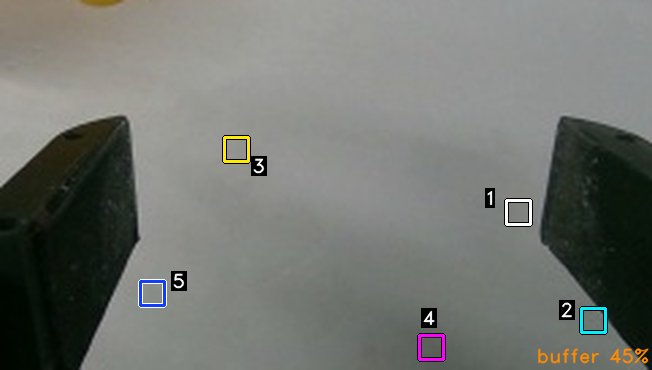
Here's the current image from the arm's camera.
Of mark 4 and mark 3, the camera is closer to mark 4.
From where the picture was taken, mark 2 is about 13.4 centimetres away.
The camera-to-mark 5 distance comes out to 14.5 centimetres.
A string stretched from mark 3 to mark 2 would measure 9.5 centimetres.
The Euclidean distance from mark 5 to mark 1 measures 9.1 centimetres.
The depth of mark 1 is 14.6 centimetres.
